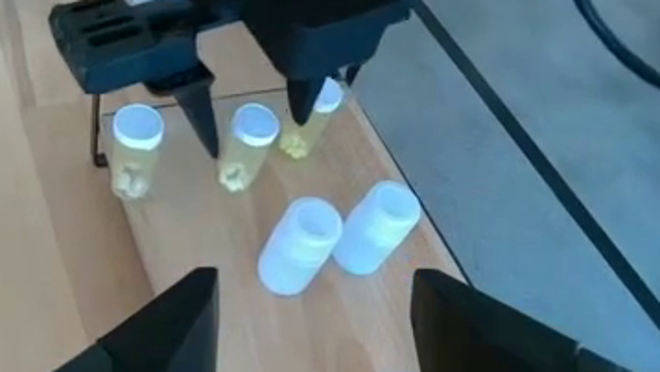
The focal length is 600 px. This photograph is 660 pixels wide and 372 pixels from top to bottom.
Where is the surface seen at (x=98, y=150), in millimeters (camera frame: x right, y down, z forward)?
(-163, -25, 406)

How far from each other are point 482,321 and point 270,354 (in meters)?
0.262

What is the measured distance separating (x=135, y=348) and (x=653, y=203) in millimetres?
2166

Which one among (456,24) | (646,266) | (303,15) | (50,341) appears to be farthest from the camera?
(456,24)

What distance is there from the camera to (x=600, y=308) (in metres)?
1.650

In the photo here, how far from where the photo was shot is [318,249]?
1.037 ft

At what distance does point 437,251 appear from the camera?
1.351ft

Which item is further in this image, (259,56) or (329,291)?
(259,56)

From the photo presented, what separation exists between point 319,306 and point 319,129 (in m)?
0.117

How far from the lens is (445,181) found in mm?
1727

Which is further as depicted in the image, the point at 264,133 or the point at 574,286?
the point at 574,286

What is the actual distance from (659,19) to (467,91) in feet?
4.038

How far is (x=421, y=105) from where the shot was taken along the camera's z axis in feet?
6.196

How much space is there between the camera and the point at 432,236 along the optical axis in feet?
1.372

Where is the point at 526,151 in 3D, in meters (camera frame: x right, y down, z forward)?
(0.594, -0.103, 1.924)

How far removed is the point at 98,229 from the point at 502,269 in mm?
1376

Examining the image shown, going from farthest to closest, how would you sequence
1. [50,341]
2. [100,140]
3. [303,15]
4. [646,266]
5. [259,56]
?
[646,266]
[259,56]
[100,140]
[50,341]
[303,15]

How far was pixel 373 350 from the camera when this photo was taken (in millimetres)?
352

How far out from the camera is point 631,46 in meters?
2.506

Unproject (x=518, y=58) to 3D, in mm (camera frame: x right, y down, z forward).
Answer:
(657, -451, 2217)

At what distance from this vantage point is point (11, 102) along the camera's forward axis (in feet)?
1.367

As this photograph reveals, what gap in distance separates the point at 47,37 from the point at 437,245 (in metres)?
0.344

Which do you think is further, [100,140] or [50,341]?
[100,140]
